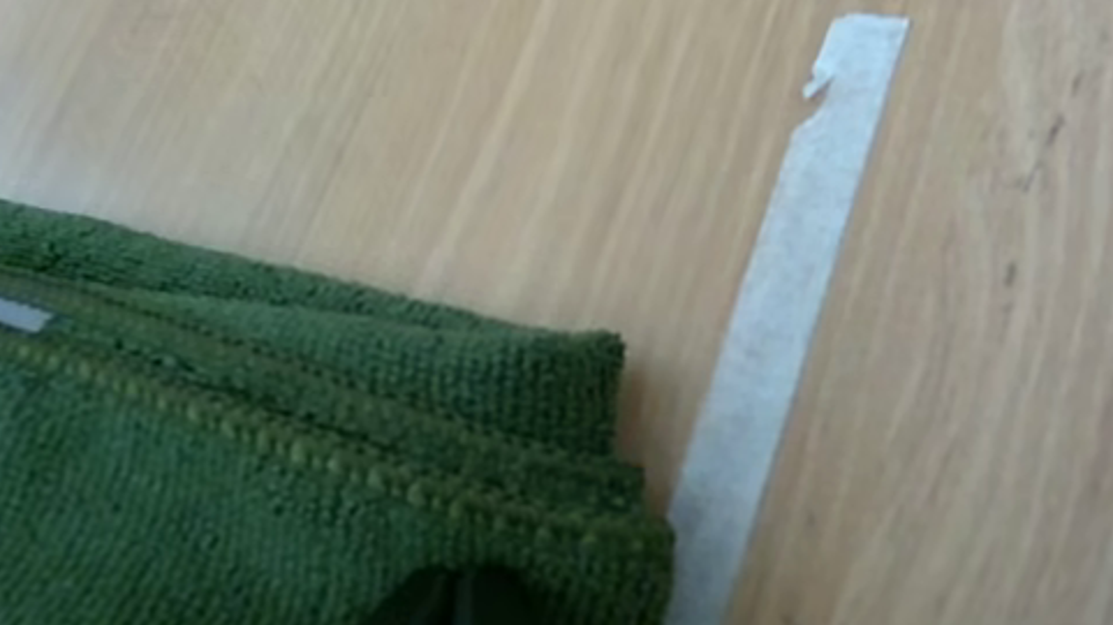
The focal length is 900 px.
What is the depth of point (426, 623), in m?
0.10
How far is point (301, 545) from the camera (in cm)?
11.9
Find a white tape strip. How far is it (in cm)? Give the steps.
Position in the image: (778, 290)
Opposite edges: (713, 373), (793, 398)
Span in pixels = √((793 − 713)² + (398 − 373)²) = 84 px
Real span ≈ 1.2 cm
Depth = focal length × real span ÷ span in pixels = 900 × 1.2 ÷ 84 = 12.9 cm
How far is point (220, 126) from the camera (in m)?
0.18
